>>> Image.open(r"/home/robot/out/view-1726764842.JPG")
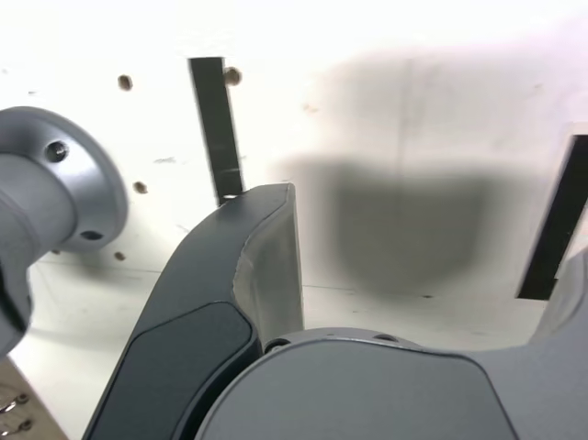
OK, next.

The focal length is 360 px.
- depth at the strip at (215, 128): 8 inches
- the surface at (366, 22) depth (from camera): 6 inches
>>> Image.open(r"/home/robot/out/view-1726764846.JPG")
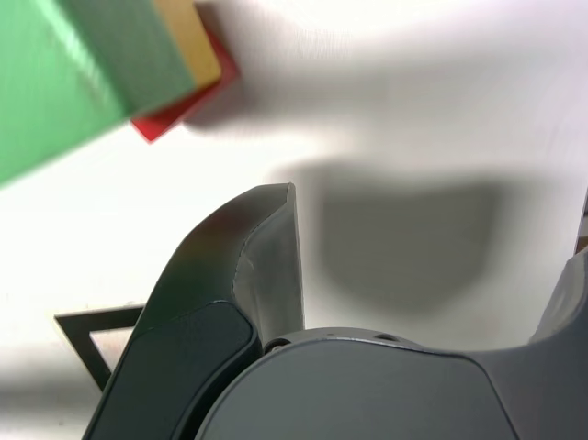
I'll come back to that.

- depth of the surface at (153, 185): 8 inches
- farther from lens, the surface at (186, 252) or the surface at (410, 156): The surface at (410, 156)
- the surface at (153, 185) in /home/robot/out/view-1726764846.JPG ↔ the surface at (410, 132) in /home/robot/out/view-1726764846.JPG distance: 5 inches
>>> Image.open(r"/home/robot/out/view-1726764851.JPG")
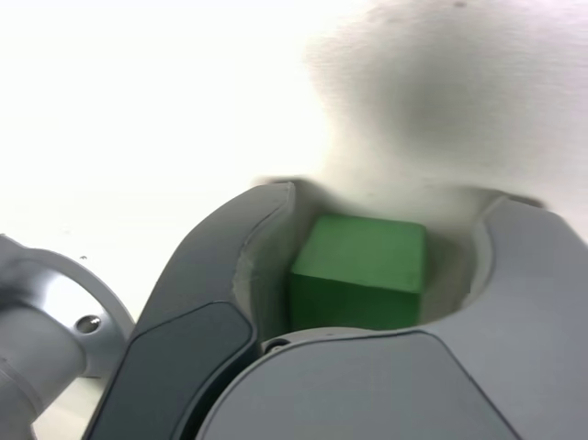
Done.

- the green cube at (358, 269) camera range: 4 inches
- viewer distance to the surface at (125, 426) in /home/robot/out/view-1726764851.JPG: 2 inches
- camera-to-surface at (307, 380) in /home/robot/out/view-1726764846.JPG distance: 2 inches
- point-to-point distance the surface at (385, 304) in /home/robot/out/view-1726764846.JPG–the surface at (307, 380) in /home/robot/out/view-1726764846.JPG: 7 inches
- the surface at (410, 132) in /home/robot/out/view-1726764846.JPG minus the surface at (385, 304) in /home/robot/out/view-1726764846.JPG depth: -2 inches
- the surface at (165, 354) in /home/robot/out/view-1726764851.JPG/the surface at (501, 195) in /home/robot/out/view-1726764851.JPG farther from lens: The surface at (501, 195) in /home/robot/out/view-1726764851.JPG
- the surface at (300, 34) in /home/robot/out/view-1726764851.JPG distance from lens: 4 inches
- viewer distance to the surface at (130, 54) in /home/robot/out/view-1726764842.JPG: 8 inches
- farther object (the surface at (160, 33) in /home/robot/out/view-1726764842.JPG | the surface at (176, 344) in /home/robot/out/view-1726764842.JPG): The surface at (160, 33) in /home/robot/out/view-1726764842.JPG
